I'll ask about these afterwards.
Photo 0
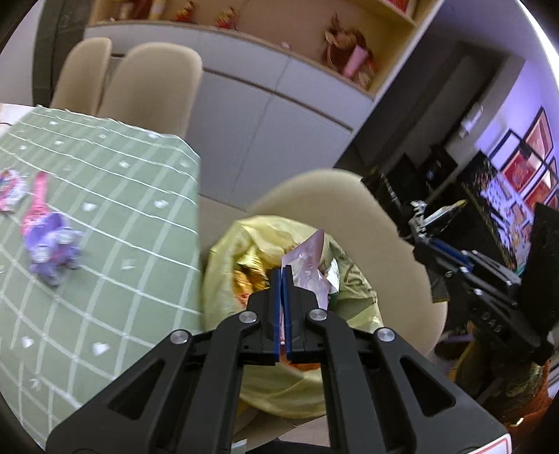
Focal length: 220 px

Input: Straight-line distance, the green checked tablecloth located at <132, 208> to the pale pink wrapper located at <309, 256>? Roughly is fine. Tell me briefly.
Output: They're about 9 inches apart.
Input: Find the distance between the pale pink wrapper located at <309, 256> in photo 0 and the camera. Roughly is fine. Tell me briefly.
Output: Estimated at 6 inches.
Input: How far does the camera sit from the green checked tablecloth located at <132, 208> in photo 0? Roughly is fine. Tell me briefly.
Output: Looks like 9 inches.
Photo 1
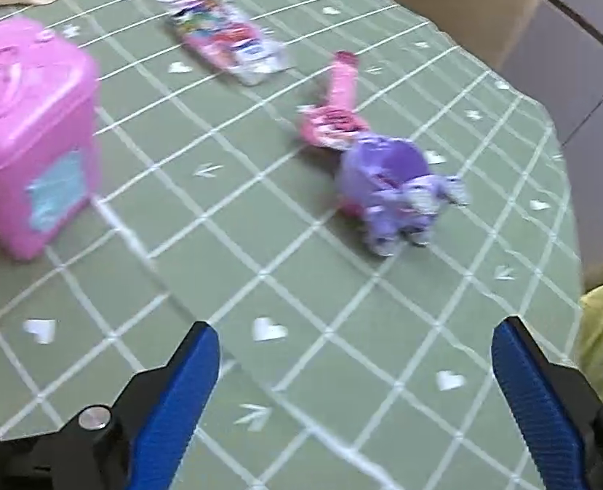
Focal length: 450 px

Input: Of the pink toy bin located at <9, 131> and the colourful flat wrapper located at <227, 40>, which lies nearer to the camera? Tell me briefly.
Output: Going with the pink toy bin.
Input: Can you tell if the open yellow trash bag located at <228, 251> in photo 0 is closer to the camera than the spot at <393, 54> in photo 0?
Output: Yes
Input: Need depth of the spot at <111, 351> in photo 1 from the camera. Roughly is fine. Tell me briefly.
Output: Estimated at 8 inches.
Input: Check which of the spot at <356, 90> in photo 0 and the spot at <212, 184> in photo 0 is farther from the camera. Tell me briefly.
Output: That's the spot at <212, 184> in photo 0.
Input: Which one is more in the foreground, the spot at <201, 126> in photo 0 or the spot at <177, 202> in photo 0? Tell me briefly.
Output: The spot at <177, 202> in photo 0 is nearer.
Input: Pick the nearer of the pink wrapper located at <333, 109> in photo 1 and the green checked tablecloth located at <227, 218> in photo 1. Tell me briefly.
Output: The green checked tablecloth is nearer the lens.
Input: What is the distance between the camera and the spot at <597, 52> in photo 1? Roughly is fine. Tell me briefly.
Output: The depth is 33 inches.
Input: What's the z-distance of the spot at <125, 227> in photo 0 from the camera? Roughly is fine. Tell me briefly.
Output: 9 inches.
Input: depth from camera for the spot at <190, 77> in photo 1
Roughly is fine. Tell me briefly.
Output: Estimated at 13 inches.
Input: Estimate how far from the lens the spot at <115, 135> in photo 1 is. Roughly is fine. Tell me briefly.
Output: Its depth is about 11 inches.
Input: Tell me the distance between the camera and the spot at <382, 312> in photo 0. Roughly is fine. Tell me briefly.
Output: Looks like 11 inches.
